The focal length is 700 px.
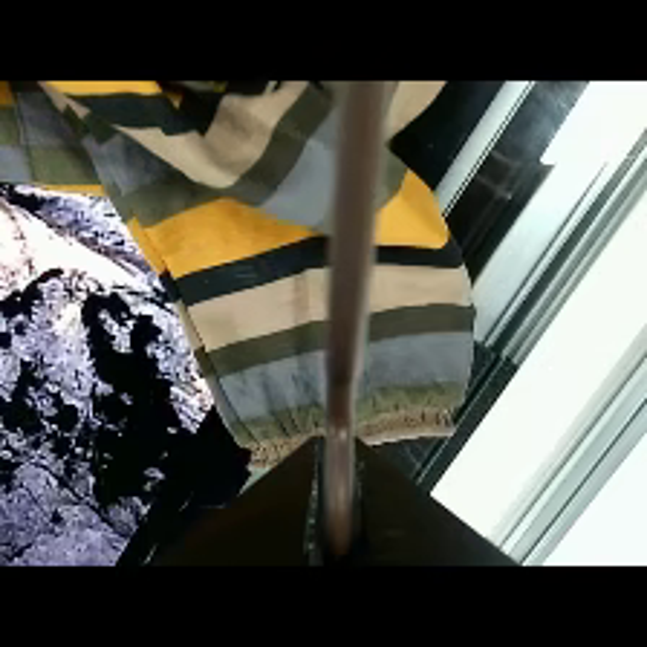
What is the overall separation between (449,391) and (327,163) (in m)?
0.11

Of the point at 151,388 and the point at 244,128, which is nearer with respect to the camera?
the point at 244,128

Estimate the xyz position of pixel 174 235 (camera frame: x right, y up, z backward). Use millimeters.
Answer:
(-51, 40, -278)

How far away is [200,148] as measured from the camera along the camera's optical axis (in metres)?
0.22

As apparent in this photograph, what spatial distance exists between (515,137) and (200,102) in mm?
150

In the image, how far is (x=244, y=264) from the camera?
0.28 m

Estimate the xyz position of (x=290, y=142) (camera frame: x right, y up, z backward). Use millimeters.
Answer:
(-4, 66, -238)

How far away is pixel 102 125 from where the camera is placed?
264mm

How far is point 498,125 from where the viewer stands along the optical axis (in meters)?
0.31

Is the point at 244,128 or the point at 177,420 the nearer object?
the point at 244,128

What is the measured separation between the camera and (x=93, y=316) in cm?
32.1

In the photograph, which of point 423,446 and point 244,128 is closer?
point 244,128

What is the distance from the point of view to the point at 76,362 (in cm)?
32.7

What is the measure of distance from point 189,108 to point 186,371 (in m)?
0.13

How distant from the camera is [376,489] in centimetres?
12.1

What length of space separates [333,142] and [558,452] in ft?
0.64

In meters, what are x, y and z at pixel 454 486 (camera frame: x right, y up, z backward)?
(0.076, -0.075, -0.346)

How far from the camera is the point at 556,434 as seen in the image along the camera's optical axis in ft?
1.11

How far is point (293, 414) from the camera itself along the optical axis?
301 millimetres

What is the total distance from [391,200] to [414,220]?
0.01 metres

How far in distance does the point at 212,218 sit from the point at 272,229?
0.081ft
